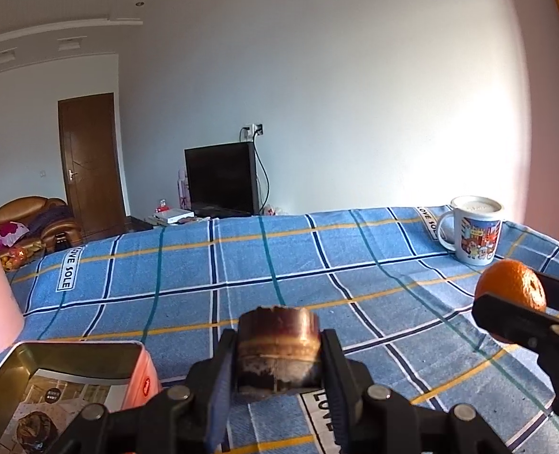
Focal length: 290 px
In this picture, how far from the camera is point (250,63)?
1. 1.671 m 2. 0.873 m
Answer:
1
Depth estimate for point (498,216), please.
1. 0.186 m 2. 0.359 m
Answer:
2
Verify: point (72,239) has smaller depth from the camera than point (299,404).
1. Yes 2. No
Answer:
2
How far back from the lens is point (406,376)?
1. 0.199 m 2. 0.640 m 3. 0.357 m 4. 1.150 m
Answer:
1
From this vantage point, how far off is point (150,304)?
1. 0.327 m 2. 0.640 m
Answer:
1
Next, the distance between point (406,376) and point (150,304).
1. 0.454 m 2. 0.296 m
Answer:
2
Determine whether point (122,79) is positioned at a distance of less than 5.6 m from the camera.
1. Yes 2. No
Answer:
1
